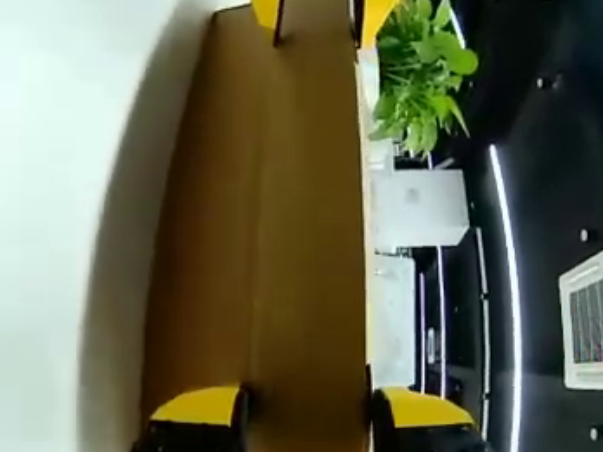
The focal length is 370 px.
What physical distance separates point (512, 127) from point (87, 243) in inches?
170.39

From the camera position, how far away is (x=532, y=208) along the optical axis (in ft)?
10.517

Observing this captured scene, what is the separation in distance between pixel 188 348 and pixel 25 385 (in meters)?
0.065

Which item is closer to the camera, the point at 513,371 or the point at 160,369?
the point at 160,369

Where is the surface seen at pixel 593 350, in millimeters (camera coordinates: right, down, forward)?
(2050, 873, 1841)

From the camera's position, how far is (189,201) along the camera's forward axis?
0.154 metres

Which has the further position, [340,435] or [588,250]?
[588,250]

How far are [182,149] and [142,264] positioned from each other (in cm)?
5.8

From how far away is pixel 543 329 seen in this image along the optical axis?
2853mm

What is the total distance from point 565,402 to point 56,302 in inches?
138.41

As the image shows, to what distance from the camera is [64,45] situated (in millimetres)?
98

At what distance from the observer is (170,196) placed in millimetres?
159

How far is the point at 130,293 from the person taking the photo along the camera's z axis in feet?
0.461

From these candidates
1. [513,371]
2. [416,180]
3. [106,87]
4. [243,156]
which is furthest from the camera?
[416,180]

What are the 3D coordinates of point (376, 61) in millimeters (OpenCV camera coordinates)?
(155, -339, 687)

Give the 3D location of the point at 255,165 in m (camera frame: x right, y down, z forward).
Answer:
(-0.019, -0.026, 0.152)

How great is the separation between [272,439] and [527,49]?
407.7cm

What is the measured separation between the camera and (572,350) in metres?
2.133

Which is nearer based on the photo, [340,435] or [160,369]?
[340,435]

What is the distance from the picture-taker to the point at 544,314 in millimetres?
2856

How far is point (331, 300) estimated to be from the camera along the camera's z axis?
12.4 centimetres

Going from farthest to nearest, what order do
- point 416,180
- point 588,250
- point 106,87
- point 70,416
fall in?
point 416,180 → point 588,250 → point 106,87 → point 70,416

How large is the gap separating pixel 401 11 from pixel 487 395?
4812mm
